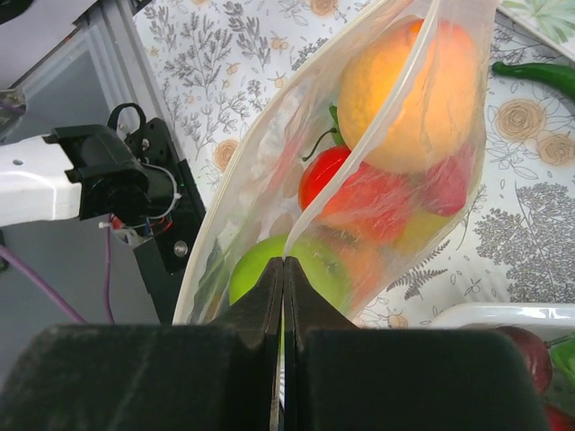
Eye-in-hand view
**Give me the depth of point [79, 63]. Use centimetres.**
52.7cm.

**Give me the depth of point [549, 193]. Use centimetres.**
30.8cm.

**Give me the depth of point [55, 224]. Use centimetres.**
53.0cm.

**Give me the depth of point [425, 314]. Use centimetres.**
34.1cm.

**Give me the depth of point [357, 13]. Use centimetres.**
37.5cm.

